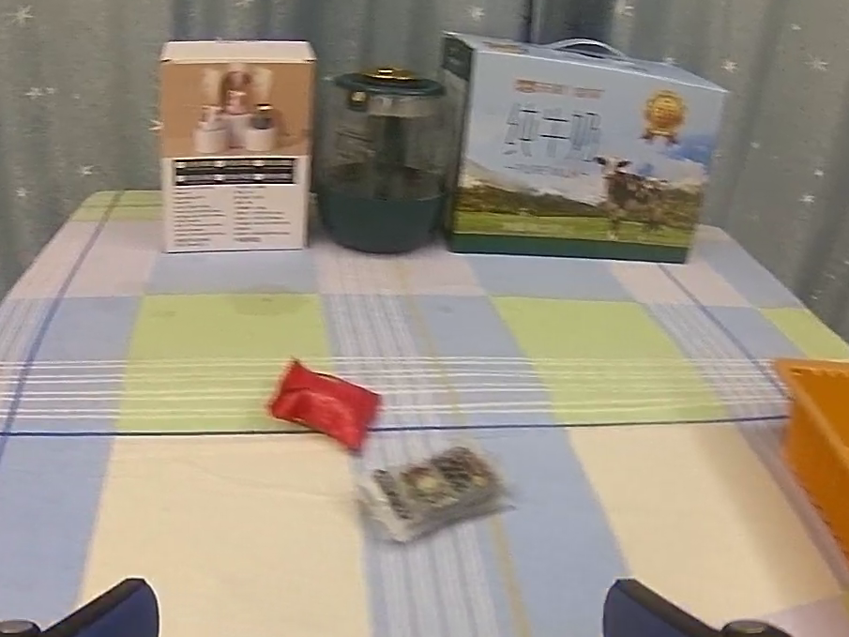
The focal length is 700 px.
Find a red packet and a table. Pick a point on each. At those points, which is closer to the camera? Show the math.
Red packet: pixel (323, 402), depth ≈ 42.8 cm
Table: pixel (234, 555), depth ≈ 35.8 cm
Depths: 35.8 < 42.8
Answer: table
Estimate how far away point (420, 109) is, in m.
0.577
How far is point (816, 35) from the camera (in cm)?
72.9
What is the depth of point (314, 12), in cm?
74.7
